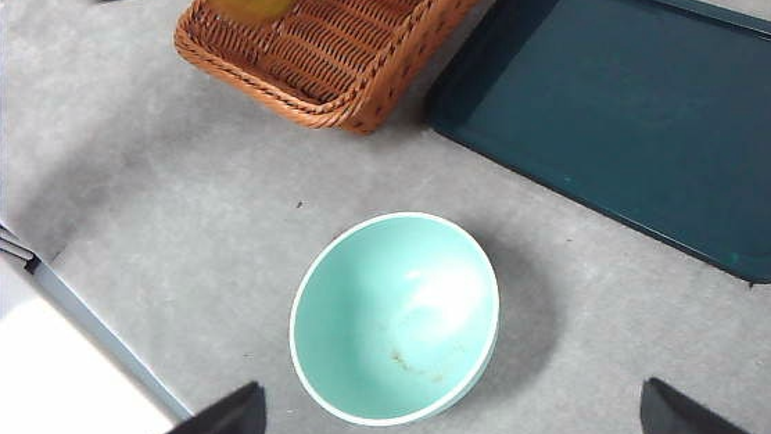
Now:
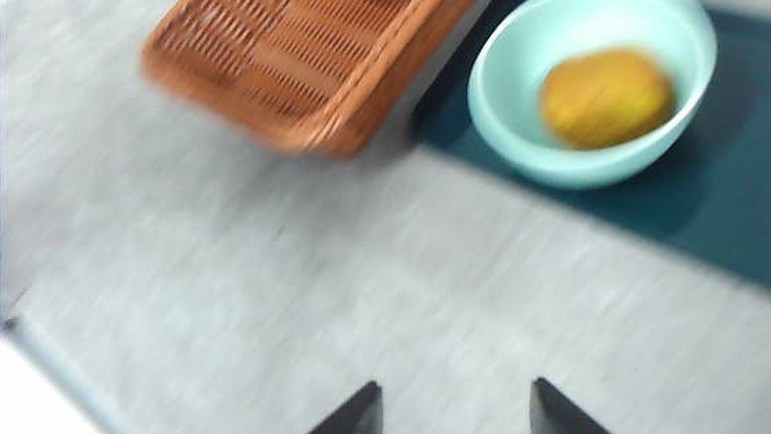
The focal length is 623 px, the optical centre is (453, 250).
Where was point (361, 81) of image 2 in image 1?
[378, 70]
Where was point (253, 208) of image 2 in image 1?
[275, 179]
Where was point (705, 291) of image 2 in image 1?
[676, 270]
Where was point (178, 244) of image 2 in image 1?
[206, 210]
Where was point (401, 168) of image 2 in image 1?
[412, 148]
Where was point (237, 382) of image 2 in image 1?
[260, 335]
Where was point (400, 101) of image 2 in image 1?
[412, 86]
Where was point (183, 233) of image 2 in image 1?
[211, 200]
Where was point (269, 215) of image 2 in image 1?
[290, 186]
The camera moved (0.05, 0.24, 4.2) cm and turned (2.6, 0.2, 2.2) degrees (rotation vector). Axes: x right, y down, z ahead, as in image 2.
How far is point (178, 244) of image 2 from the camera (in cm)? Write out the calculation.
Same point in image 1: (206, 210)
Lens distortion: small
Corrected for the turn = (206, 210) rotated by (-2.6, -0.2, -2.2) degrees = (203, 248)
Parallax in x = 203 - 178 = 25 px
Pixels from centre = 203 - 453 = -250 px
Depth = (focal length * move right - pixels from centre * move ahead) / parallax = (623 * 0.05 - (-250) * 4.2) / 25 = (31.15 - (-1050)) / 25 = 1081.15 / 25 = 43.2 cm
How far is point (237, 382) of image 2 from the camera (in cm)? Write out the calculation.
Same point in image 1: (260, 335)
Lens distortion: small
Corrected for the turn = (260, 335) rotated by (-2.6, -0.2, -2.2) degrees = (260, 372)
Parallax in x = 260 - 237 = 23 px
Pixels from centre = 260 - 453 = -193 px
Depth = (focal length * move right - pixels from centre * move ahead) / parallax = (623 * 0.05 - (-193) * 4.2) / 23 = (31.15 - (-810.6)) / 23 = 841.75 / 23 = 36.6 cm
